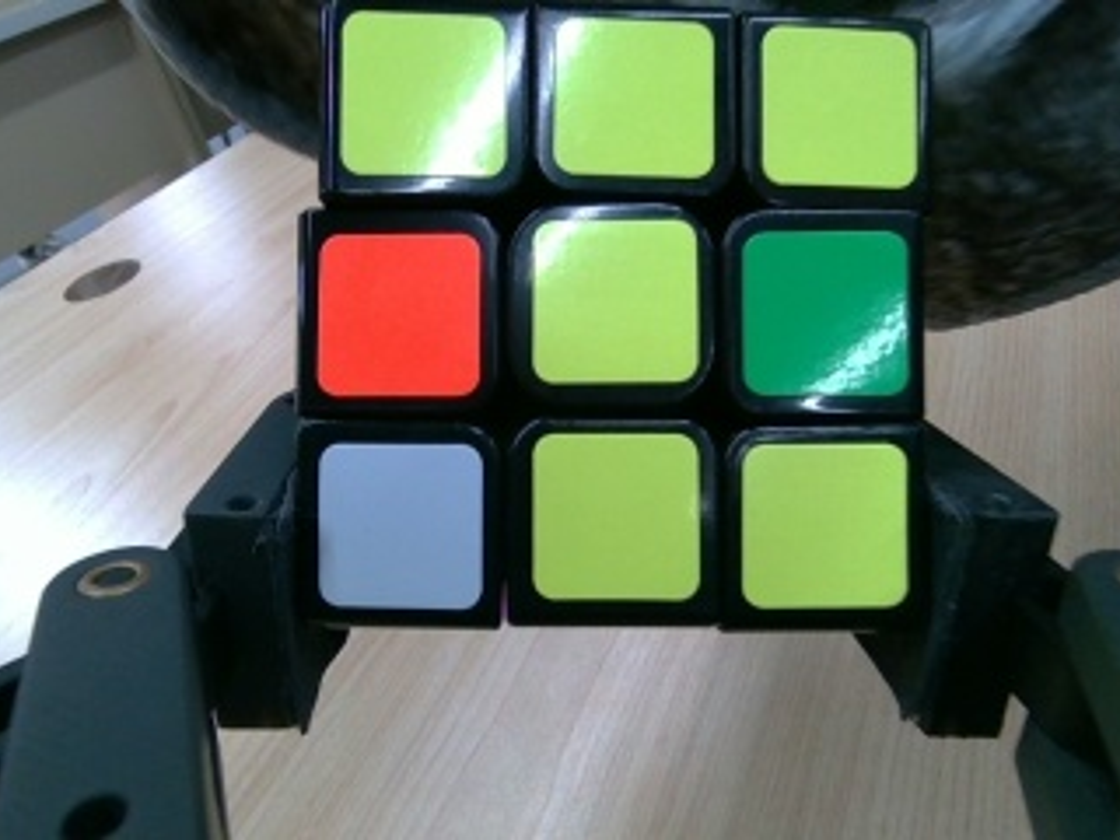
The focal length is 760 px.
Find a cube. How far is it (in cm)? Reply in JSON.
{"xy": [610, 481], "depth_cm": 7.6}
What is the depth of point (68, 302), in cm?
45.2
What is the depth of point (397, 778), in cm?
18.4
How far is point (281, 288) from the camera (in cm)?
40.4
